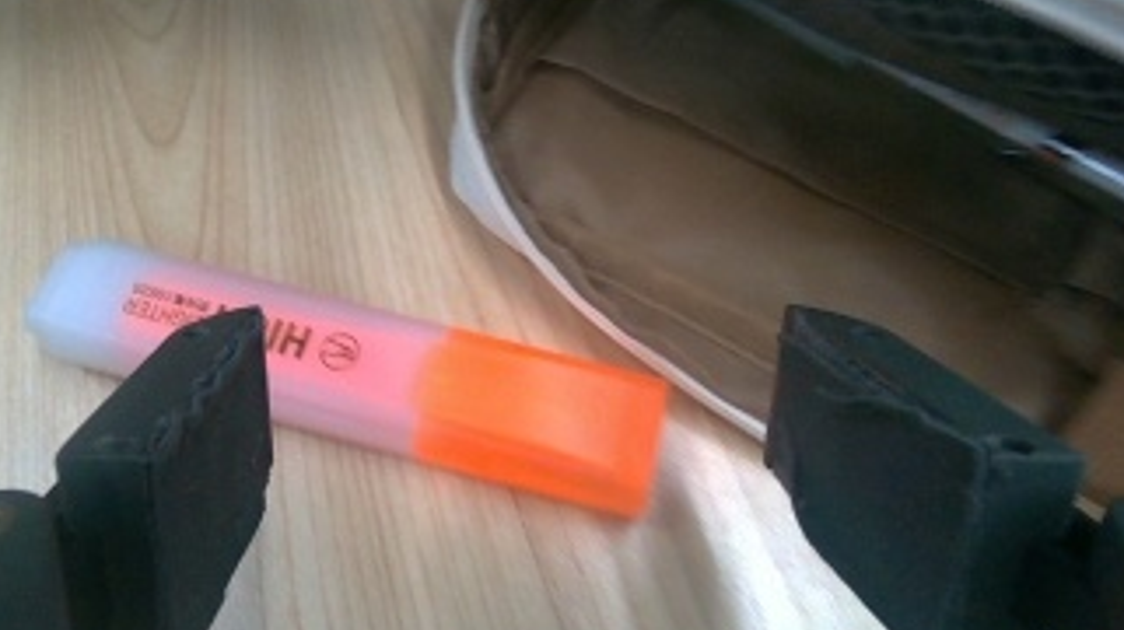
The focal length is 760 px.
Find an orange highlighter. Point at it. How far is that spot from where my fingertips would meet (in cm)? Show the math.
Where the fingertips would meet: at (514, 355), depth ≈ 11.2 cm
Orange highlighter: at (530, 418), depth ≈ 12.8 cm
Ahead = object depth - fingertip depth = 12.8 - 11.2 = 1.6 cm
Right of the fingertips ≈ 0.4 cm
Down from the fingertips ≈ 1.2 cm
Straight-line distance = √(ahead² + right² + down²) = √(1.6² + 0.4² + 1.2²) = 2.0 cm
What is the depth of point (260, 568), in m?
0.13
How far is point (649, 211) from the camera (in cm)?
15.1
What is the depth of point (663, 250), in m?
0.15
